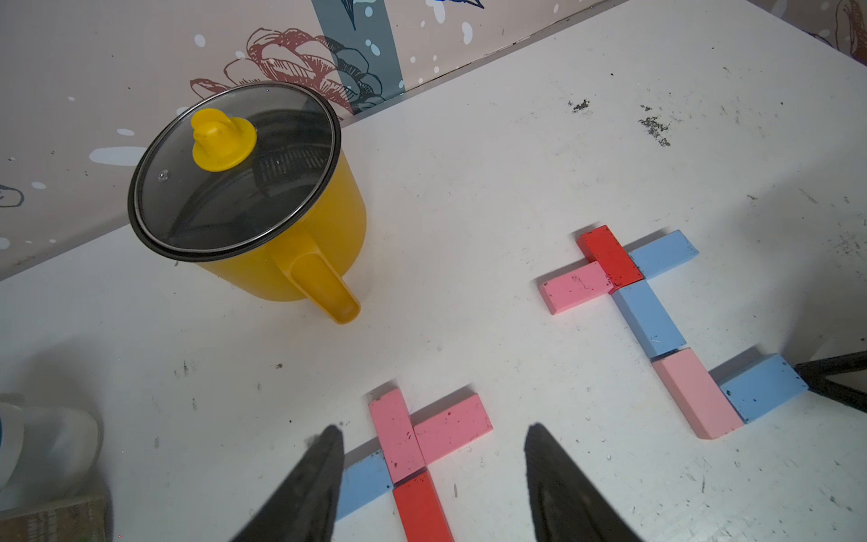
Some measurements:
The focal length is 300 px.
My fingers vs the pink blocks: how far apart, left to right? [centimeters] Maybe 2.7 cm left.
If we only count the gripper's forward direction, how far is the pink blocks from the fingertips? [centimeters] 10.1 cm ahead.
